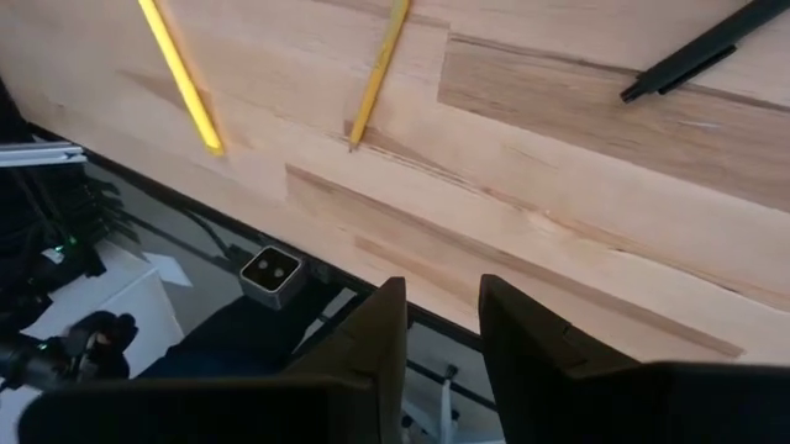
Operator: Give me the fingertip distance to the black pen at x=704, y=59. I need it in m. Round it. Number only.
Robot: 0.15
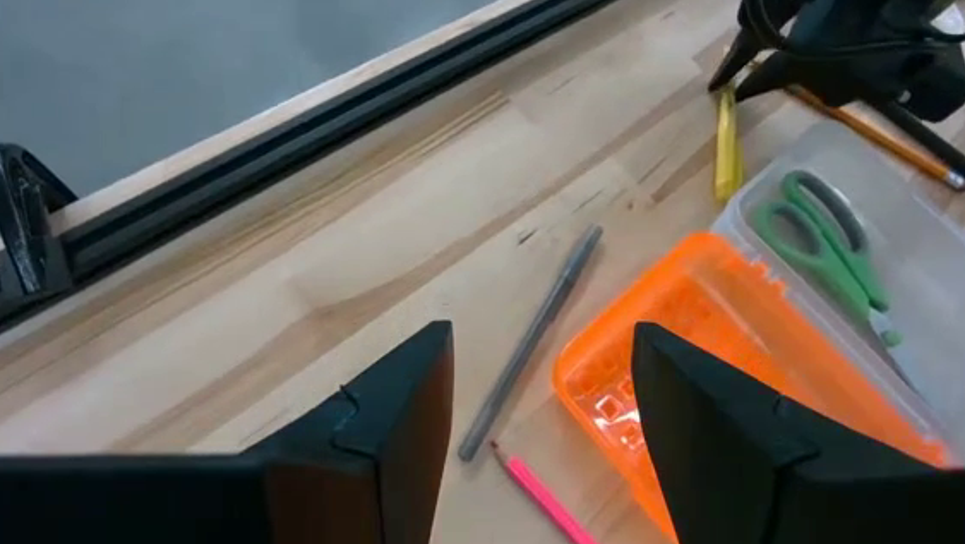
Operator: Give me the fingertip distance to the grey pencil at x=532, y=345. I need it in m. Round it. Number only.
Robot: 0.19
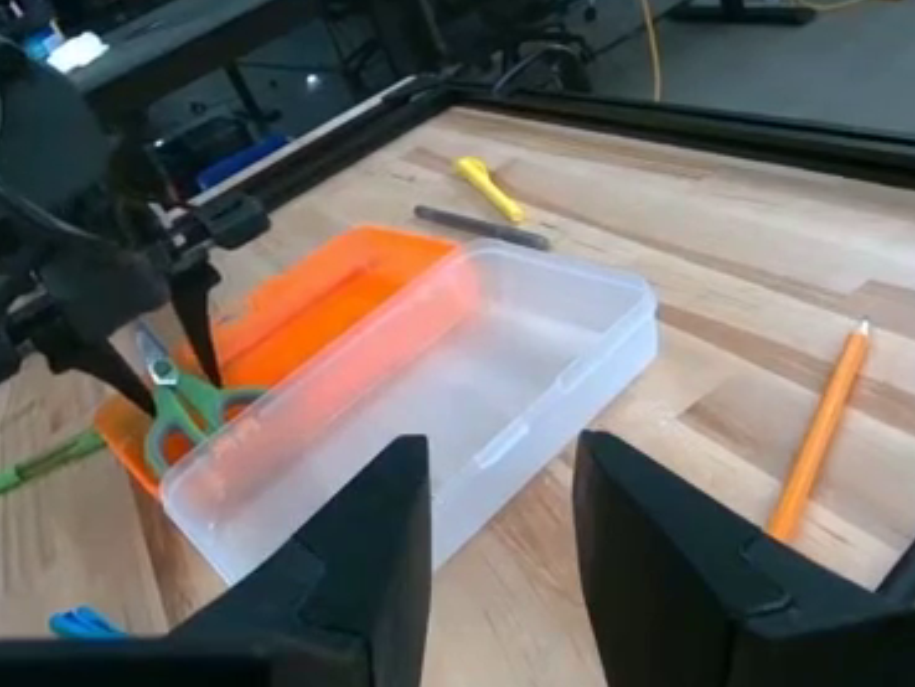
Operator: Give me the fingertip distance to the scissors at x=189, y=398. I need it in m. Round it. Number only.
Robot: 0.36
